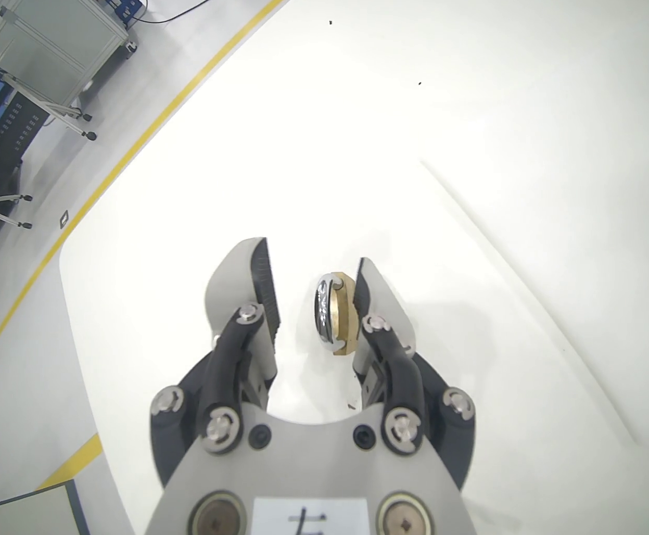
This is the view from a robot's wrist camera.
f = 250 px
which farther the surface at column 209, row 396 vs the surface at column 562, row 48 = The surface at column 562, row 48.
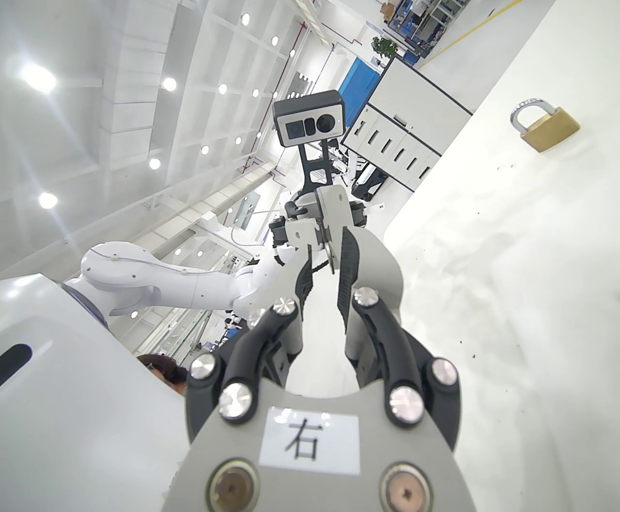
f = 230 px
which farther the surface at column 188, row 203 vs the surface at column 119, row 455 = The surface at column 188, row 203.
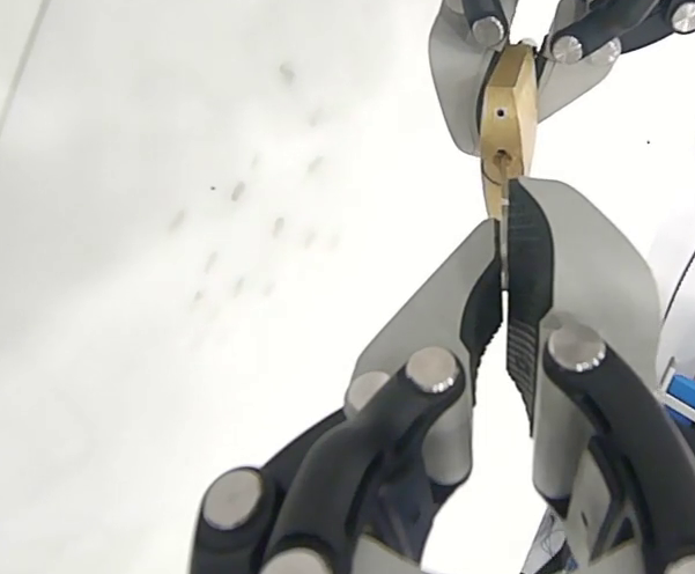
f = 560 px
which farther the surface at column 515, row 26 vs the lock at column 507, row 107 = The surface at column 515, row 26.
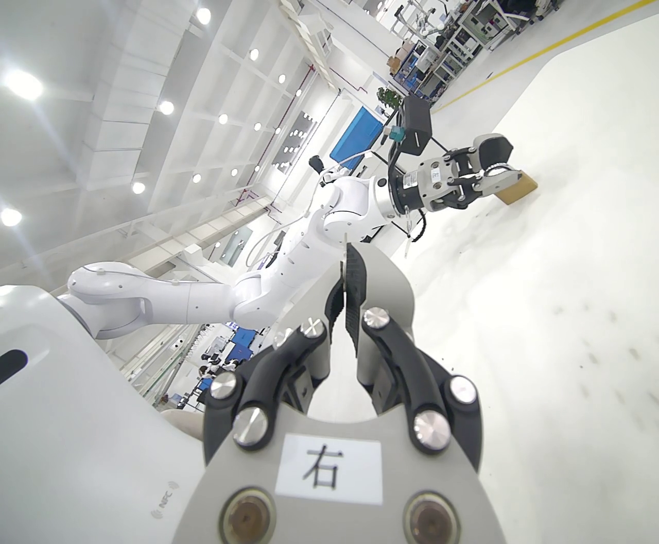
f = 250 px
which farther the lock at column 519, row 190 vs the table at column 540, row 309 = The lock.
